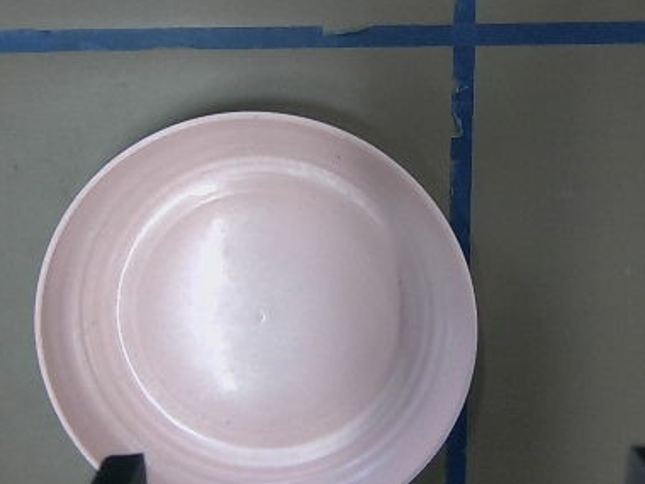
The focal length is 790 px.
- What's the distance to the spot at (x=265, y=442) from the camera position? Use inches. Round it. Answer in a sentence.
- That's 16 in.
- Tell me the distance between the camera and the spot at (x=547, y=153). Use inches. Round it. Answer in a sentence.
- It's about 14 in away.
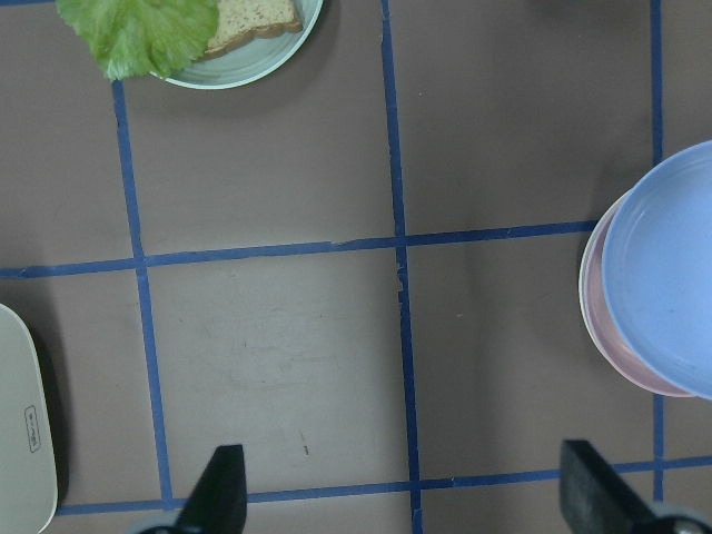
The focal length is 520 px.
- What's the distance to the spot at (x=527, y=394) from the camera position? Use inches. Round it. Answer in a sentence.
- That's 20 in.
- Tell me the distance between the camera and the spot at (x=332, y=269). Use inches. Round it. Answer in a sentence.
- It's about 19 in away.
